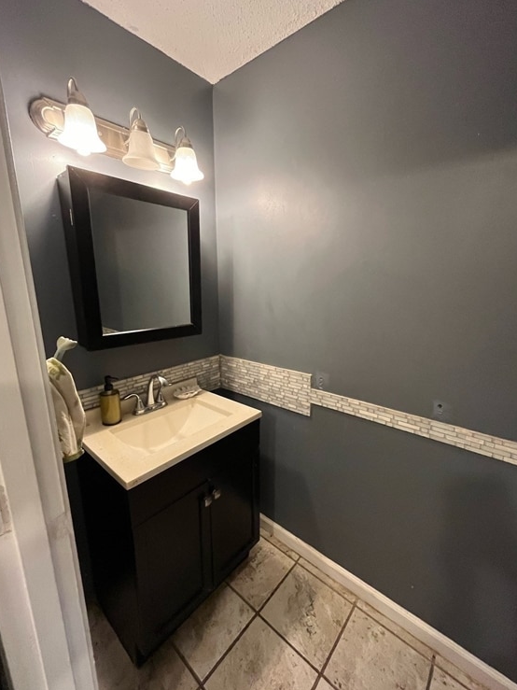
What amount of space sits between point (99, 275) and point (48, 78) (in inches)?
25.6

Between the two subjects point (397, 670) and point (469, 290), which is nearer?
point (469, 290)

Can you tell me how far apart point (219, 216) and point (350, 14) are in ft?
2.86

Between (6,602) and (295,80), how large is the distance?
1.71m

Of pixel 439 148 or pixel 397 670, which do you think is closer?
pixel 439 148

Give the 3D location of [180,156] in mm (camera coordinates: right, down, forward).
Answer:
(-318, -770, 1181)

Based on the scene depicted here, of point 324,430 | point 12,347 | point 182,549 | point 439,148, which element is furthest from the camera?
point 324,430

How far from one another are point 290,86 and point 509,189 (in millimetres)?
909

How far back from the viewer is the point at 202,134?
1.41m

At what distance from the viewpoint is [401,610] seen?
1.22 m

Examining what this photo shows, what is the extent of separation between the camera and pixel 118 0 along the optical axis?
3.24 feet

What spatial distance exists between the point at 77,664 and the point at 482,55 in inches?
68.9

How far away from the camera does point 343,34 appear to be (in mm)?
1027

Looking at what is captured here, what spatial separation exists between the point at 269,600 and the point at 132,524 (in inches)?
33.6

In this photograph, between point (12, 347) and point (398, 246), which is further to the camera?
point (398, 246)

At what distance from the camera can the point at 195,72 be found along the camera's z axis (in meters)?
1.32

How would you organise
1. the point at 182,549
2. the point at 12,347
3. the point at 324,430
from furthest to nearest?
the point at 324,430 → the point at 182,549 → the point at 12,347

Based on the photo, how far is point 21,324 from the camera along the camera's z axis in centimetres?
42

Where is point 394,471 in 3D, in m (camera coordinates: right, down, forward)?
(0.54, 0.50, 1.16)

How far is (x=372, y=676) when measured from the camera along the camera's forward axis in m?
1.08

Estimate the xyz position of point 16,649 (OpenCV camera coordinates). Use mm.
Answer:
(-397, 499, 481)

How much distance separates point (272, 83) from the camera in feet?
4.01

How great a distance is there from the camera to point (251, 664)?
111cm
